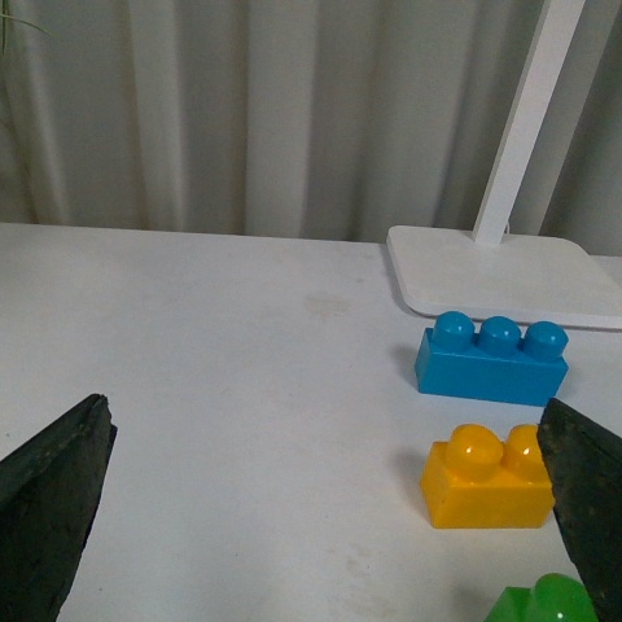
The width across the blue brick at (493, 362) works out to 6 cm.
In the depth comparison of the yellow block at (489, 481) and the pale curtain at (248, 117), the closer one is the yellow block.
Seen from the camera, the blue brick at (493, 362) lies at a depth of 37 cm.
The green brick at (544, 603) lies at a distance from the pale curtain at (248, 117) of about 55 cm.
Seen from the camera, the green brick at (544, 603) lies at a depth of 21 cm.
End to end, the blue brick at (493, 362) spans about 10 cm.
